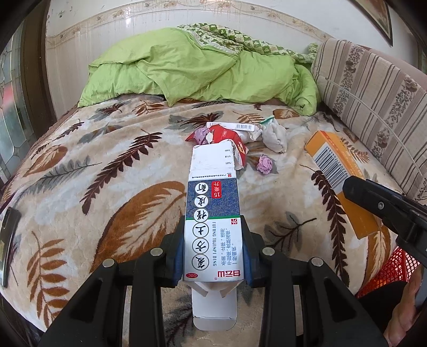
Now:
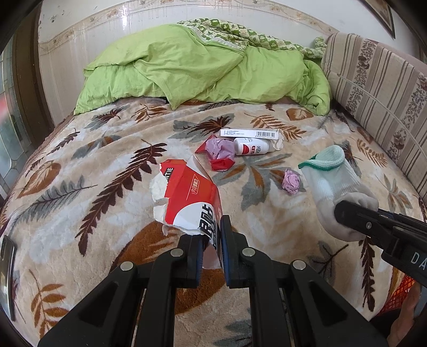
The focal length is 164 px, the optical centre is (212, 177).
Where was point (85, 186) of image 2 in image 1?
[90, 164]
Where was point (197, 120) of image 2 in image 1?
[190, 116]
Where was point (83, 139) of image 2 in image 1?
[88, 128]
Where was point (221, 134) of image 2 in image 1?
[207, 126]
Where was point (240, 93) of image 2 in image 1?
[231, 94]
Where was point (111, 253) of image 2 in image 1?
[110, 211]
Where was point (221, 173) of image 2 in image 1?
hidden
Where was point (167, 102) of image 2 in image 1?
[164, 99]
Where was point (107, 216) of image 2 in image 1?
[109, 185]
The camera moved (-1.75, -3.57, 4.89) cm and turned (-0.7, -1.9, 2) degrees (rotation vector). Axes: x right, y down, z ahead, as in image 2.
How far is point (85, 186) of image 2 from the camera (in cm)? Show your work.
Match in image 1: (90, 164)
Lens distortion: too large to triangulate
Estimated depth ≈ 21.1 cm
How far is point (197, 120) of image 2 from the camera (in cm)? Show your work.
Match in image 1: (190, 116)
Lens distortion: too large to triangulate
Estimated depth ≈ 38.3 cm
